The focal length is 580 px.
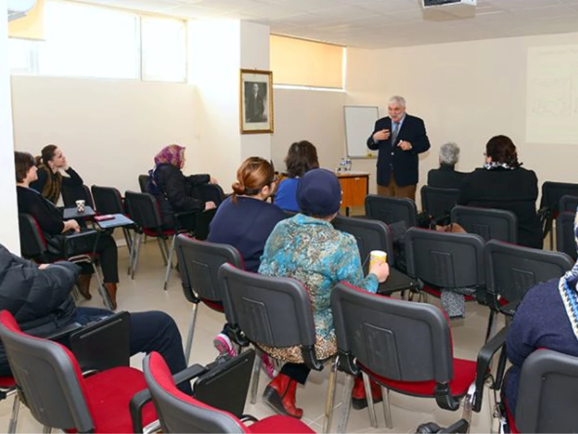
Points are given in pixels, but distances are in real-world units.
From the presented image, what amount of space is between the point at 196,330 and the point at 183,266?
100 cm

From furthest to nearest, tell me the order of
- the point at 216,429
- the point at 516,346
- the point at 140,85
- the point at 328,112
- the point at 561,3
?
the point at 328,112
the point at 140,85
the point at 561,3
the point at 516,346
the point at 216,429

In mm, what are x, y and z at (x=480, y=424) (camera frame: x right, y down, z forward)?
(943, 1025, 2804)

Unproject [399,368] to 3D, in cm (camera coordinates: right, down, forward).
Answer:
(42, 57, 216)

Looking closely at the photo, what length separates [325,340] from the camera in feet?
8.21

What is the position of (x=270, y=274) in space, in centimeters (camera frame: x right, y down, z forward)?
(-8, 26, 260)

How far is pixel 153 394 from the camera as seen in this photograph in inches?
56.7

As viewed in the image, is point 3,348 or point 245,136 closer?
point 3,348

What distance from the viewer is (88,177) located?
21.9 feet

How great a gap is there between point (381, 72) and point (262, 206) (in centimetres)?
687

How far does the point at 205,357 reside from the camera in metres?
3.69

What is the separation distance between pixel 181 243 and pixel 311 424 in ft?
3.89

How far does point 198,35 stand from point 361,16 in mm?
2200

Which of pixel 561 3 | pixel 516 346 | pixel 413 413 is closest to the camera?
pixel 516 346

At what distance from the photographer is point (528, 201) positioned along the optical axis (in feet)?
13.4

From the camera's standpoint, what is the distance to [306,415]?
2.97m

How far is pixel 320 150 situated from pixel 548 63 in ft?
11.9

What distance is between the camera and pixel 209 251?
3.01 metres

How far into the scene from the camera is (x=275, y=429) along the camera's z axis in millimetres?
1895

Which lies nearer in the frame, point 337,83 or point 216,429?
point 216,429

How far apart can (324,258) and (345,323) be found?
29 cm

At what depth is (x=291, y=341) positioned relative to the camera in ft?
8.09

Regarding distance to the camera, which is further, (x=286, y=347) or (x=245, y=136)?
(x=245, y=136)
